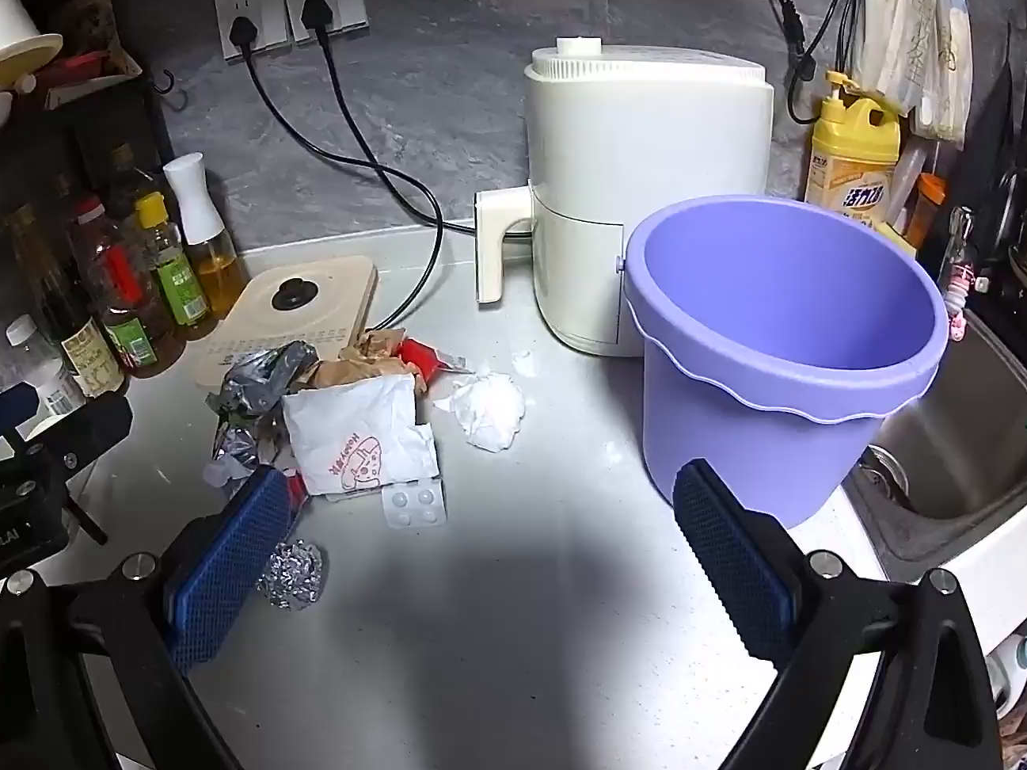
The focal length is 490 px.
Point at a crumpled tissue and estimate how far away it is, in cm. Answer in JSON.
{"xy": [490, 409], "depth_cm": 37.2}
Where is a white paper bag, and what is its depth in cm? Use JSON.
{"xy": [362, 444], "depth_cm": 32.3}
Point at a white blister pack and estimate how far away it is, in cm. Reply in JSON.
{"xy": [413, 505], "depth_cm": 31.0}
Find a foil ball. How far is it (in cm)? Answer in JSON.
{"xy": [292, 573], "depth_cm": 27.1}
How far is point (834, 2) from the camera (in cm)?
35.3
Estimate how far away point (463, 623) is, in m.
0.252
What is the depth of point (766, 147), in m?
0.317
